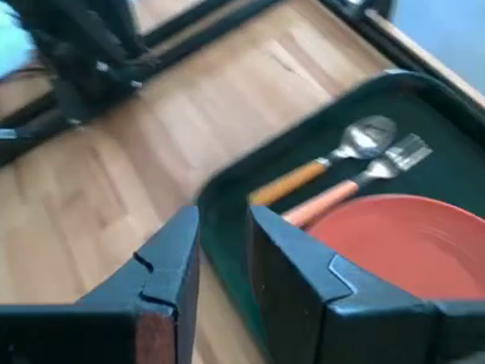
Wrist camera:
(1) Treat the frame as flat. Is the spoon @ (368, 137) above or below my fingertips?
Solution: above
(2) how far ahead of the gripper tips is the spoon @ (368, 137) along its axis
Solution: 35.8 cm
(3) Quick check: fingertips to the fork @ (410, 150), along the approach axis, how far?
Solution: 34.7 cm
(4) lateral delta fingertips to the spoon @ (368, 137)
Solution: right by 20.5 cm
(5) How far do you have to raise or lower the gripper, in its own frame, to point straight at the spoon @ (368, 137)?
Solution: down by 9.6 cm
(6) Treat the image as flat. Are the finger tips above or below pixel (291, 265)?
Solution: above
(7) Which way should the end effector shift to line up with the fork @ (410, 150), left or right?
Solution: right
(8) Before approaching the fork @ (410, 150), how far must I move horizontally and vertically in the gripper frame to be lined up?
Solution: right by 25.3 cm, then down by 10.7 cm
